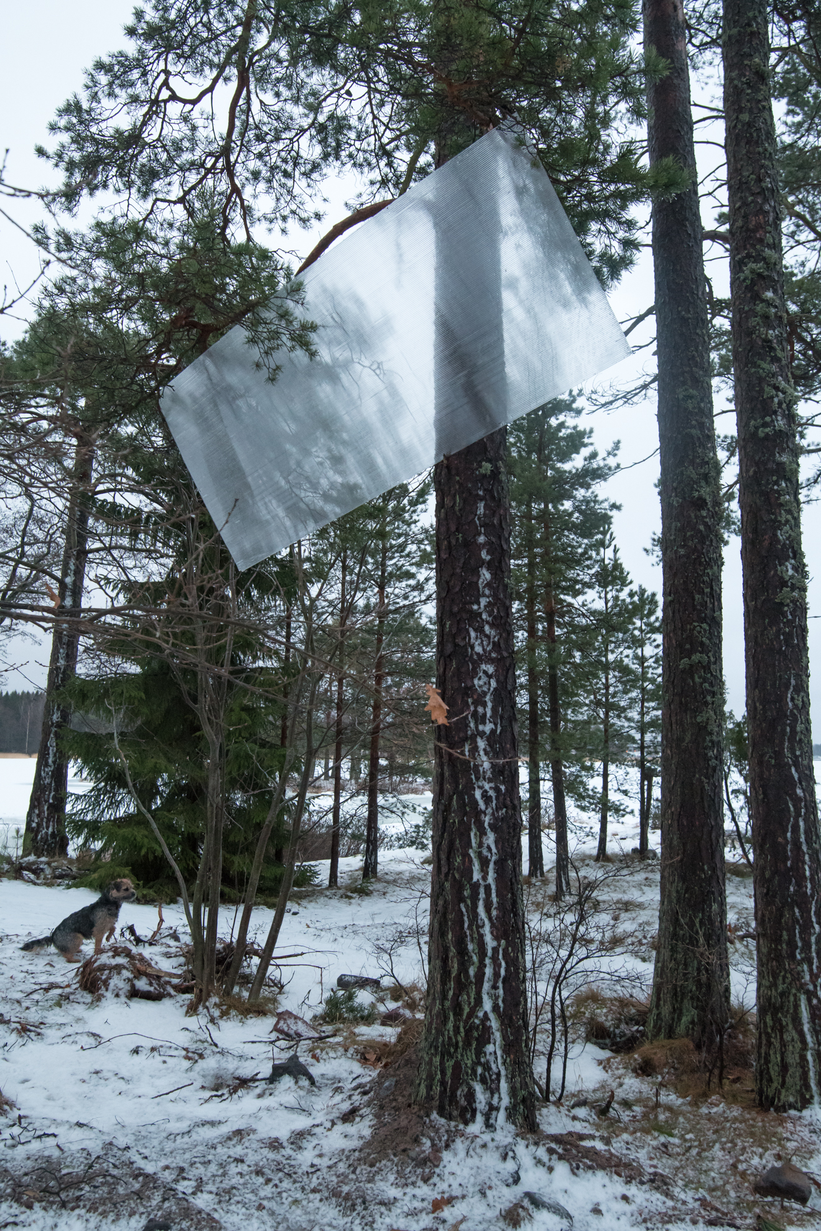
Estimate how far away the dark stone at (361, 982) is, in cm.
510.5
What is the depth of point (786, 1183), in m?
2.623
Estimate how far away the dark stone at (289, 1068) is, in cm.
333.4
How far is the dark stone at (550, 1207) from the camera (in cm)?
239.5
